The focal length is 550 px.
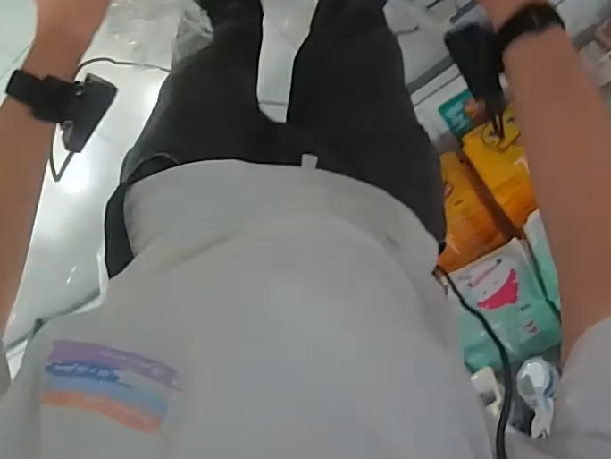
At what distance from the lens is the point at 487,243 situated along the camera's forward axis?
4.275 ft

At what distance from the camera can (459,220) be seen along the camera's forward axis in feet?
4.170

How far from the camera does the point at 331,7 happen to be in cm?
97.2

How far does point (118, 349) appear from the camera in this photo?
0.895ft

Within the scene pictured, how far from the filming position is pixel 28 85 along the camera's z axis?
0.404 m

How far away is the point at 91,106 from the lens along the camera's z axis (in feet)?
1.482

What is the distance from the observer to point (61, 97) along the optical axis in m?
0.431

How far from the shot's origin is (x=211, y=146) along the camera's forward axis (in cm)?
65.6

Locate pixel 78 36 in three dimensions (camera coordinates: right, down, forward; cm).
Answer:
(-18.7, -15.4, 40.5)

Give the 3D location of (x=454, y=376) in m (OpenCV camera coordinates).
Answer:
(0.086, 0.087, 0.304)

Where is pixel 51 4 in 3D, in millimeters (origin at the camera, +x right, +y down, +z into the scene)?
(-206, -175, 382)

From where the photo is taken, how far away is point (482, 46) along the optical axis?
0.445 m
